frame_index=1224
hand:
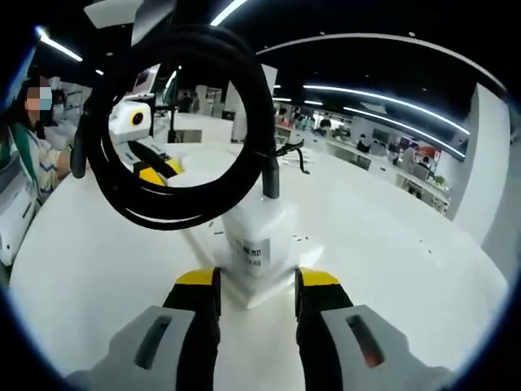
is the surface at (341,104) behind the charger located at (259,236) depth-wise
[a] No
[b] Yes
b
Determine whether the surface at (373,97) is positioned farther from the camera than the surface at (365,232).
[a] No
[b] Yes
b
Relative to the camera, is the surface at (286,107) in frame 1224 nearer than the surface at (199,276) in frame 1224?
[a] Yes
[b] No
b
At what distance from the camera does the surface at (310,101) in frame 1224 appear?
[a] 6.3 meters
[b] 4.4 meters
b
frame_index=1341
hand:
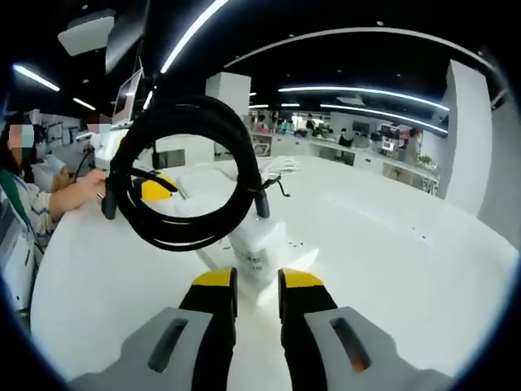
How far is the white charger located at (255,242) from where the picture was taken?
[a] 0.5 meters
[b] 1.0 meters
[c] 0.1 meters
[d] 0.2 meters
c
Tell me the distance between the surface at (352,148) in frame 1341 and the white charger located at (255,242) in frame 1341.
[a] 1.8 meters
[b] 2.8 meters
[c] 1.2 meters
b
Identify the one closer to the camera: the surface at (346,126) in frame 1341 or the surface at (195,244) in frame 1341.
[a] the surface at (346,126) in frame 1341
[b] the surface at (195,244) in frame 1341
b
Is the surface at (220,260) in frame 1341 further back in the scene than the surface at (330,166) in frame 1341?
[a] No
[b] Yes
a
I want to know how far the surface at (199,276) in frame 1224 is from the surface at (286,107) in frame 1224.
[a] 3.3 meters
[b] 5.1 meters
b
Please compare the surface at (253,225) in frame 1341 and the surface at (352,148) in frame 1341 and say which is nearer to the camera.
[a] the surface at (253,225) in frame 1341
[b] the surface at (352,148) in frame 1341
a
